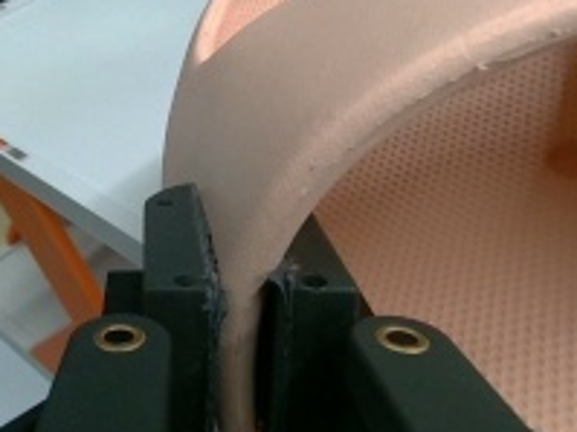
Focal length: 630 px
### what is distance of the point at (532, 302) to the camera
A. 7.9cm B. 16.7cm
B

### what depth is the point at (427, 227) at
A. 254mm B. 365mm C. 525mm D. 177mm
D

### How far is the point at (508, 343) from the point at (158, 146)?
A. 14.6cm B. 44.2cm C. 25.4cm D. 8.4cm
A

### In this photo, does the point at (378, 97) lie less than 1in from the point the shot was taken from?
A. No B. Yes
A

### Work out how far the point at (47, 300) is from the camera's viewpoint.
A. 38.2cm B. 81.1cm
A

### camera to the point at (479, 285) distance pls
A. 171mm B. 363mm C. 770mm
A

